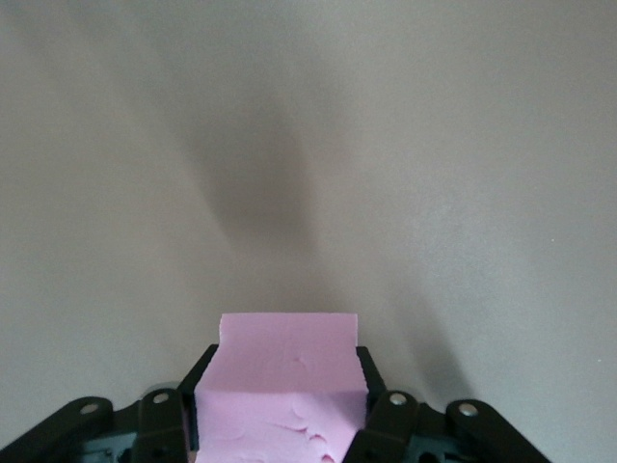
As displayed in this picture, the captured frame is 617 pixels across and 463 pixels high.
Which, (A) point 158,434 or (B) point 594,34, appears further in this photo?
(B) point 594,34

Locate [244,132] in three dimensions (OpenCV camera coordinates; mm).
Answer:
(-47, -72, 260)

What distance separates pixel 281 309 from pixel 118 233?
0.480 ft

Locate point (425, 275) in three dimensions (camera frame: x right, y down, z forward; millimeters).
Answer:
(86, 30, 283)

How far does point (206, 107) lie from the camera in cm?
25.7

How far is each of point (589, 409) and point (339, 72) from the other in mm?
334

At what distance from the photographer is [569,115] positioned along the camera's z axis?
0.763 feet

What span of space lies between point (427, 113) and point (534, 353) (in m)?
0.208

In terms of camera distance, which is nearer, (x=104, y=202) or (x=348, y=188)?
(x=348, y=188)

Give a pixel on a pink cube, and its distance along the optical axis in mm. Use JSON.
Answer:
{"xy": [287, 376], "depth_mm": 125}

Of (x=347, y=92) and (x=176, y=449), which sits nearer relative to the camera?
(x=176, y=449)

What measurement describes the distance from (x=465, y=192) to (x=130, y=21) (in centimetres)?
25.1

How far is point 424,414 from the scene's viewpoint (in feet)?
0.373

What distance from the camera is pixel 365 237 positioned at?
0.910 ft

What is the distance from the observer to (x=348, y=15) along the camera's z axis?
0.227m

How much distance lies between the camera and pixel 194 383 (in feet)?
0.411

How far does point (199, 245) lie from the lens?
296 mm

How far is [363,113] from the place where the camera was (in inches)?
9.71
